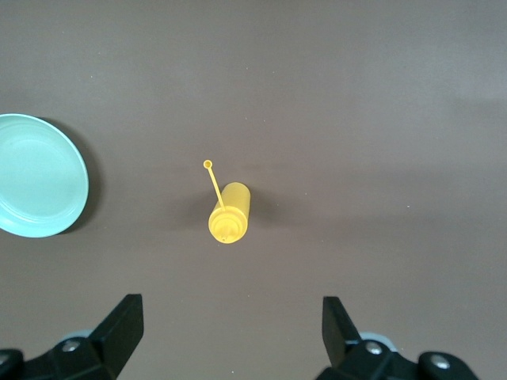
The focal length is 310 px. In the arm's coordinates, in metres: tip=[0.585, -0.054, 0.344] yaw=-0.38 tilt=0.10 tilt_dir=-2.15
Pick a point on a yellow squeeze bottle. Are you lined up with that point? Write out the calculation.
Yellow squeeze bottle: pixel (227, 223)
Where the gripper would land: (250, 184)
Offset right in the image ~ -0.023 m
Offset up in the image ~ -0.018 m
Image right, in the arm's axes = (cos(yaw), sin(yaw)) = (cos(-0.38), sin(-0.38)) = (0.929, -0.371)
Image up, in the arm's axes = (-sin(yaw), cos(yaw)) = (0.371, 0.929)
Move = offset right * image right + offset up * image up = -0.023 * (0.929, -0.371) + (-0.018) * (0.371, 0.929) = (-0.028, -0.008) m
New position = tip + move = (0.585, -0.054) + (-0.028, -0.008) = (0.557, -0.062) m
Length of the move = sqrt((-0.028)**2 + (-0.008)**2) = 0.029 m
Lined up (within 0.02 m)? 0.029 >= 0.02, so no
